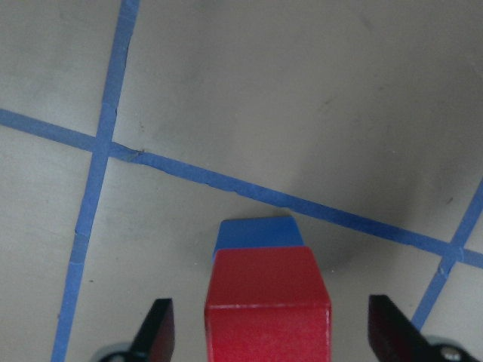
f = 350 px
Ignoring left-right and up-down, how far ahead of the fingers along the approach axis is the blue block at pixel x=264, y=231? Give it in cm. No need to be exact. roughly 5 cm
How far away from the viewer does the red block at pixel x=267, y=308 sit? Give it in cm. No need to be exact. roughly 13 cm
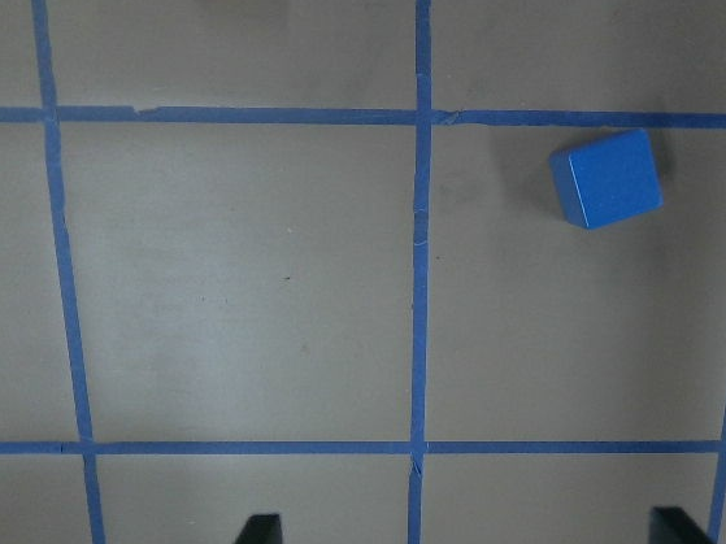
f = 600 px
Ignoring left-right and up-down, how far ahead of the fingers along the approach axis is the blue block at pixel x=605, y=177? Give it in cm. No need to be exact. roughly 22 cm
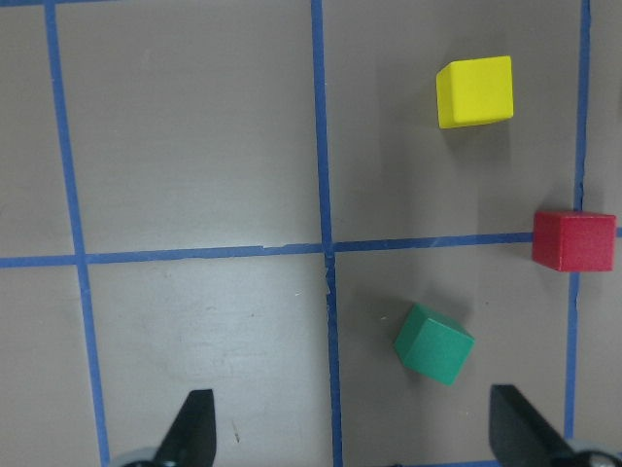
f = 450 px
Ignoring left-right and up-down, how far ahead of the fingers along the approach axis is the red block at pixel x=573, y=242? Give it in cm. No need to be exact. roughly 23 cm
